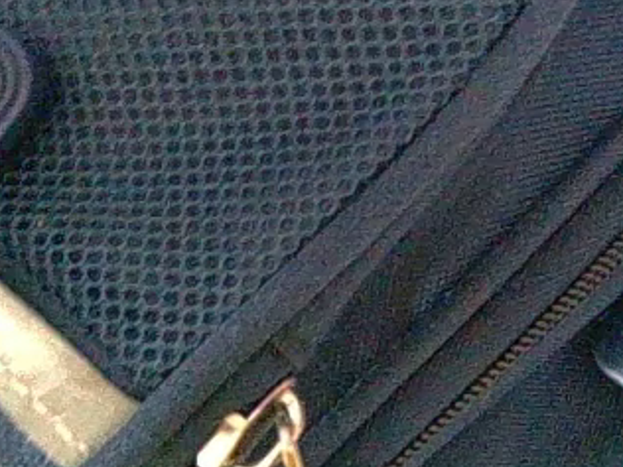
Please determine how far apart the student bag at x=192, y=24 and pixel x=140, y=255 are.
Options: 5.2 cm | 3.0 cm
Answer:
3.0 cm
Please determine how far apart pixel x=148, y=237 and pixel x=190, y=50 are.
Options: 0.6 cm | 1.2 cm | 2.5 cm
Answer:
2.5 cm
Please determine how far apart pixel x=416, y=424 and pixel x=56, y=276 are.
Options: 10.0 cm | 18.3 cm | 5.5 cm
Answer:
5.5 cm
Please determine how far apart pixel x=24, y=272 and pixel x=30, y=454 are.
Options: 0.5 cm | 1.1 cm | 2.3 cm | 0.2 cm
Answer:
2.3 cm
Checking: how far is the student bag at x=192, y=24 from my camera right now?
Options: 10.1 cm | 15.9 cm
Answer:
10.1 cm
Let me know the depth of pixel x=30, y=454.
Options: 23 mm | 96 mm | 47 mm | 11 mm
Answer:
96 mm
